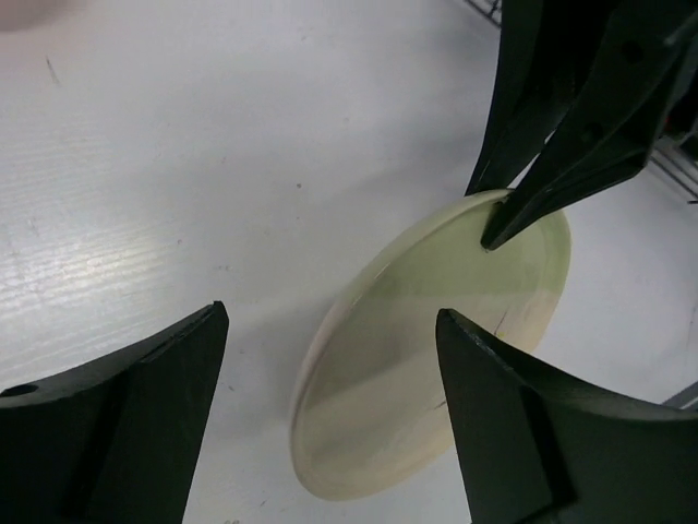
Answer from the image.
The distance from the camera to pixel column 370, row 472 is 25.6 cm.
The scene depth at pixel column 44, row 179 is 24.6 cm.
The scene depth at pixel column 214, row 199 is 27.7 cm.
From the camera, pixel column 560, row 311 is more distant than pixel column 28, row 47 by 12.2 cm.
From the lens, pixel column 434, row 110 is about 34.2 cm away.
Along the camera's viewing axis, pixel column 159, row 197 is 26.6 cm out.
Pixel column 370, row 472 and pixel column 560, row 311 are 22.3 cm apart.
